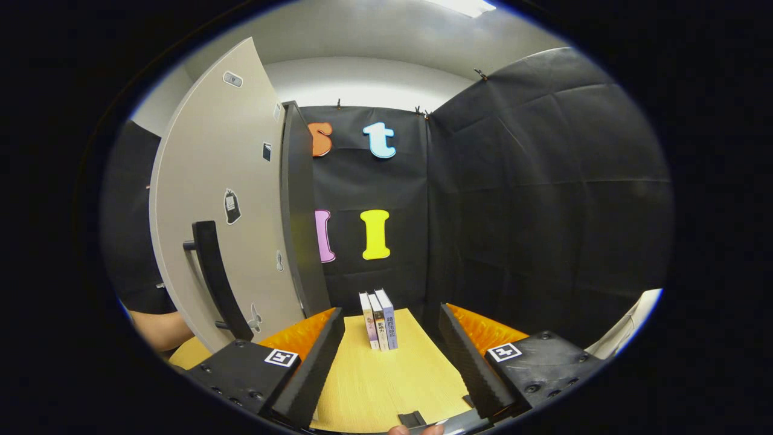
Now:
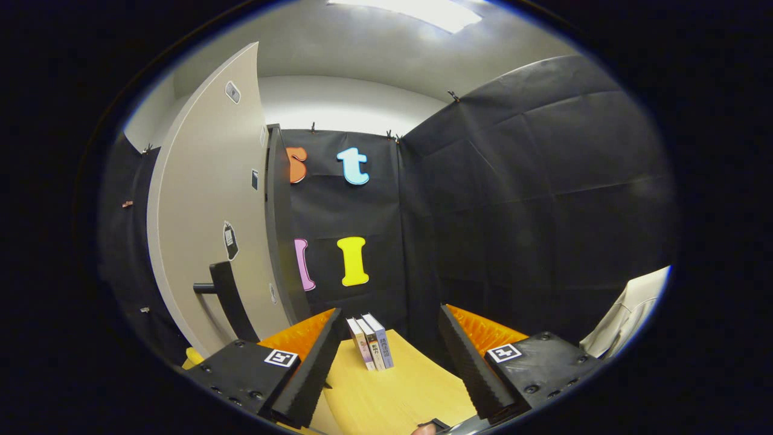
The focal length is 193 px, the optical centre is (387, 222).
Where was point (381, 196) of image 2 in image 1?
[409, 170]
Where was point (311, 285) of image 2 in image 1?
[331, 257]
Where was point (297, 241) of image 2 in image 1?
[318, 212]
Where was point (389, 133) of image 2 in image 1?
[417, 109]
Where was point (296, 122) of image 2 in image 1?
[322, 99]
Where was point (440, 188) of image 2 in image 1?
[468, 165]
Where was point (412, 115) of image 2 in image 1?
[441, 92]
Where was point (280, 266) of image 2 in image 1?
[291, 235]
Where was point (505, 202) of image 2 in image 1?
[533, 184]
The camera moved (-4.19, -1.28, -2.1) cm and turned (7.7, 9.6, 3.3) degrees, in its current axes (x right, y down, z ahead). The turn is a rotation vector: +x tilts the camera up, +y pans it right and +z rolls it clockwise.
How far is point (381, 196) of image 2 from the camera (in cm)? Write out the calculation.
Match in image 1: (409, 170)
Lens distortion: too large to triangulate
Depth by eye ≈ 117.6 cm
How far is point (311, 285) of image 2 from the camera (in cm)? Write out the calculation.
Match in image 1: (331, 257)
Lens distortion: too large to triangulate
Depth by eye ≈ 92.9 cm
